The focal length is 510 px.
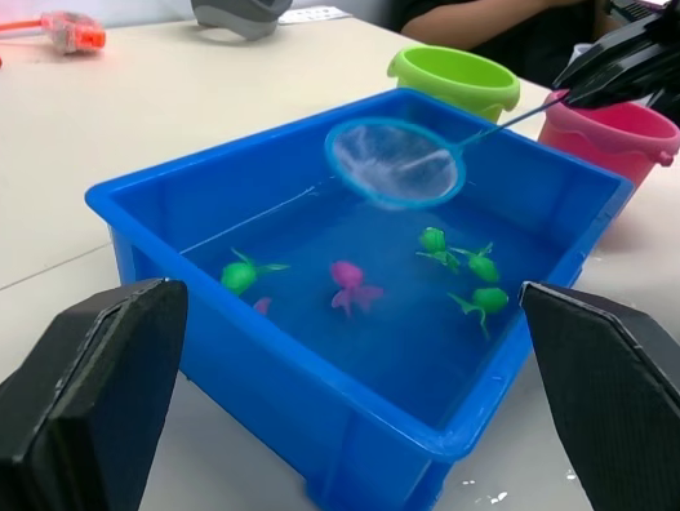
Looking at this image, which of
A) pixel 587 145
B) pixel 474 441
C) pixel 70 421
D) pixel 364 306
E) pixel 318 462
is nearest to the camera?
pixel 70 421

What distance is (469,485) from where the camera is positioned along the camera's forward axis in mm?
238

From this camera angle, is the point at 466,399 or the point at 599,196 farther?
the point at 599,196

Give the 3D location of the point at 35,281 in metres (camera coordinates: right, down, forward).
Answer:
(-0.178, 0.015, 0.297)

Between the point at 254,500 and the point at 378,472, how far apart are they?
0.211 ft

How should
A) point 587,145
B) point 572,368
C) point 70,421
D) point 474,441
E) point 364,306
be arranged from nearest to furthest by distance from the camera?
point 70,421 → point 572,368 → point 474,441 → point 364,306 → point 587,145

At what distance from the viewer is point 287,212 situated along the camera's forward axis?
13.71 inches

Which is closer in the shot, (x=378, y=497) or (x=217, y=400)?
(x=378, y=497)

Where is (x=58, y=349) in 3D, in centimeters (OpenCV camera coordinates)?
(-3.7, 1.2, 6.6)

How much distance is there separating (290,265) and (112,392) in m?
0.255

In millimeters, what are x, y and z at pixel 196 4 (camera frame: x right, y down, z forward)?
(-201, -351, 715)

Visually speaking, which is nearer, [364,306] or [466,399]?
[466,399]

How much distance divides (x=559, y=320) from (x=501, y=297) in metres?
0.231

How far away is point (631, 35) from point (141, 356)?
1.193 feet

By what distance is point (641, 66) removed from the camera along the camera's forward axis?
1.020ft

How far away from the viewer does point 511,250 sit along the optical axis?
378 mm

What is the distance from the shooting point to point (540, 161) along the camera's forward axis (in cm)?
37.2

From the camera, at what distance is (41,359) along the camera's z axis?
0.210ft

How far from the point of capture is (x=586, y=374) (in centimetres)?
7.8

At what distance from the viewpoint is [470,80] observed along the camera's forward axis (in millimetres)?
527

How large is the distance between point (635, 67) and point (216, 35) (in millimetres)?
614

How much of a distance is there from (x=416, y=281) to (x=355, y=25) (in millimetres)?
749

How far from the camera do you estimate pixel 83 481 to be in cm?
6.1
